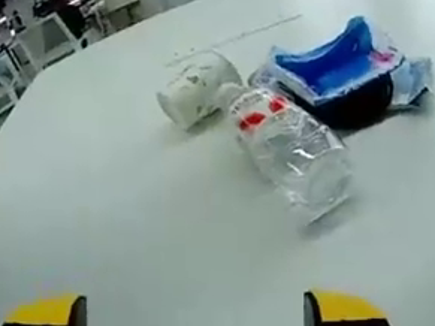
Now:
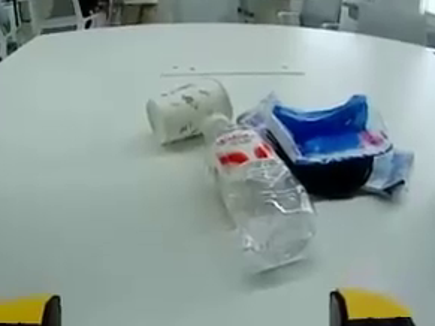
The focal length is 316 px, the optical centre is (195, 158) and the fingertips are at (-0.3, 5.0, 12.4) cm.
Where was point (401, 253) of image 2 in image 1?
out of view
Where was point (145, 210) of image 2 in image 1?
[186, 198]
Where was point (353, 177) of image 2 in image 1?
[376, 100]
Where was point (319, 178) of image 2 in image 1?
[342, 112]
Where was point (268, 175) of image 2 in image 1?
[291, 126]
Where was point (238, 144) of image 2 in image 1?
[251, 105]
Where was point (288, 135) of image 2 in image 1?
[298, 80]
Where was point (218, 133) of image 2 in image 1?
[231, 101]
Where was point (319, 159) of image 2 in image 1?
[336, 93]
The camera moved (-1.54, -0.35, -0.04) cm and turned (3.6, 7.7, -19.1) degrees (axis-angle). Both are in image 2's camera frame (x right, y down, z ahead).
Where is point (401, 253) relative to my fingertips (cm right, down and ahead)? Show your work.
In image 1: out of view, so can't triangulate
Estimated depth: about 22.4 cm
Right of the camera: about 18.0 cm
Down from the camera: about 8.3 cm
Offset = (right, down, depth) - fingertips = (18.0, 8.3, 22.4) - (-0.3, 5.0, 12.4) = (18.3, 3.3, 10.0) cm
Between the fingers? no
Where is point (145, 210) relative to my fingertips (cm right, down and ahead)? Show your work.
In image 1: (186, 198)
Lens distortion: small
Without the rotation = (186, 198) rotated by (-3.6, -7.7, 19.1) degrees = (127, 206)
Parallax in x = 127 - 145 = -18 px
Pixels from centre = 127 - 195 = -68 px
Depth = (focal length * move right - pixels from centre * move ahead) / parallax = (316 * (-1.54) - (-68) * (-0.04)) / (-18) = (-486.64 - 2.72) / (-18) = -489.36 / (-18) = 27.2 cm
Right of the camera = (x - centre x) * depth / focal length = (145 - 195) * 27.2 / 316 = -4.3 cm
Down from the camera = (y - centre y) * depth / focal length = (210 - 158) * 27.2 / 316 = 4.5 cm
Offset = (right, down, depth) - fingertips = (-4.3, 4.5, 27.2) - (-0.3, 5.0, 12.4) = (-4.0, -0.5, 14.8) cm
Between the fingers? no
